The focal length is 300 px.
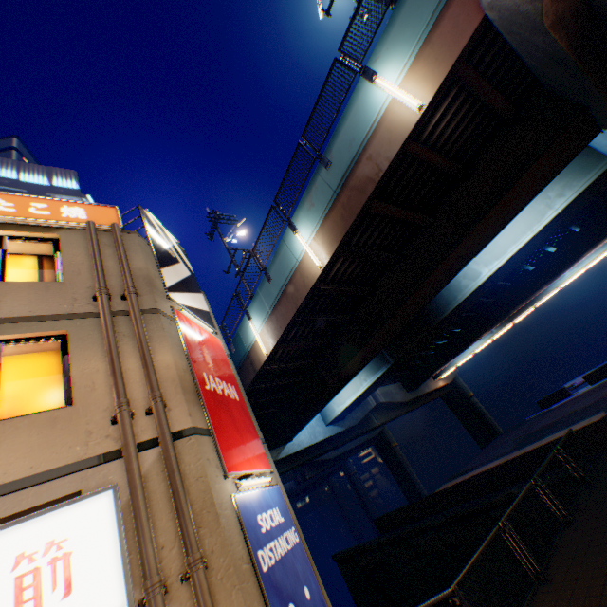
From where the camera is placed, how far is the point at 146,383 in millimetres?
5906

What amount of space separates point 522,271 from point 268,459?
23.4 m

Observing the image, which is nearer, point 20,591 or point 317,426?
point 20,591

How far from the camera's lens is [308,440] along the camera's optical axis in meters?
22.2

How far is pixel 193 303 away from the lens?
960 centimetres

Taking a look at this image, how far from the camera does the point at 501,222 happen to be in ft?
33.9

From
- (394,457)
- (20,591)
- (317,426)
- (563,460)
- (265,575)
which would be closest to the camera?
(20,591)

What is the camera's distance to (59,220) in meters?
7.57

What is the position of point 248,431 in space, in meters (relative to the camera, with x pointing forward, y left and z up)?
(8.00, 1.44, -3.36)

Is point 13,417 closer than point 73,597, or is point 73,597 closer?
point 73,597

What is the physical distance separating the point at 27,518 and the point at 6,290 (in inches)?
170

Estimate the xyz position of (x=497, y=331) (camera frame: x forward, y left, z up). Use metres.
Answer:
(28.97, -18.51, -2.67)

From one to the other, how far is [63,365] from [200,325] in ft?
11.7

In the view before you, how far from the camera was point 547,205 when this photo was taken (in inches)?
490

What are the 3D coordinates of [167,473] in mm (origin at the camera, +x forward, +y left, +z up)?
(4816, 2160, -2702)

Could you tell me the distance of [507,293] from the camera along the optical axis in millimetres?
23422

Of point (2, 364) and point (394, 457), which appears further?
point (394, 457)

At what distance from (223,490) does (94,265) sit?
18.3 ft

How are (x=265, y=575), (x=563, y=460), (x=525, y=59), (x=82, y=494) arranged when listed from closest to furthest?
(x=82, y=494) < (x=265, y=575) < (x=525, y=59) < (x=563, y=460)

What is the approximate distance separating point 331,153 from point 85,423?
30.2 ft

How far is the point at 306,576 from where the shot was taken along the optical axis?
6.46 metres

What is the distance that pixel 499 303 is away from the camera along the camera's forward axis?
23.9m

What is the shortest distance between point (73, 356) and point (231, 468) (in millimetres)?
3700
